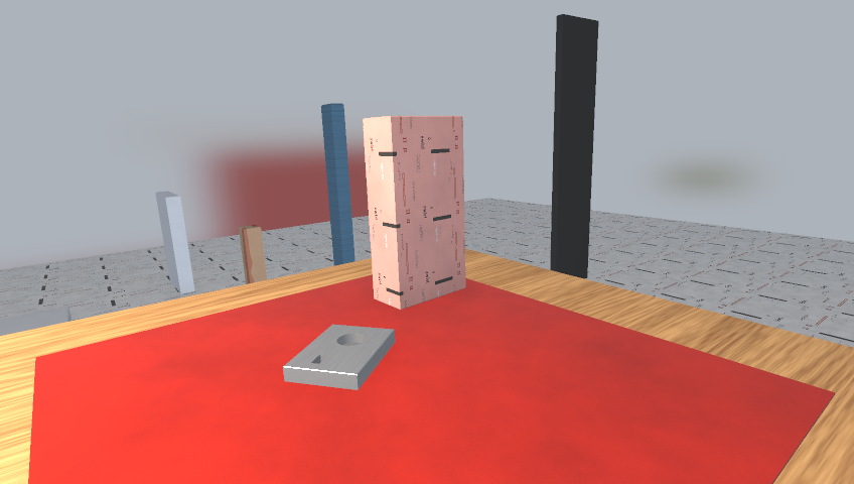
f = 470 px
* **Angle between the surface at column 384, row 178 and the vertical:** 0°
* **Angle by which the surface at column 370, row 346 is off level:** 1°
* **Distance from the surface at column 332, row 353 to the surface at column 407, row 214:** 5 inches
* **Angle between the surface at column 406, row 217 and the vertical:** 0°
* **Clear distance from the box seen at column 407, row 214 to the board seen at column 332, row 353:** 2 inches
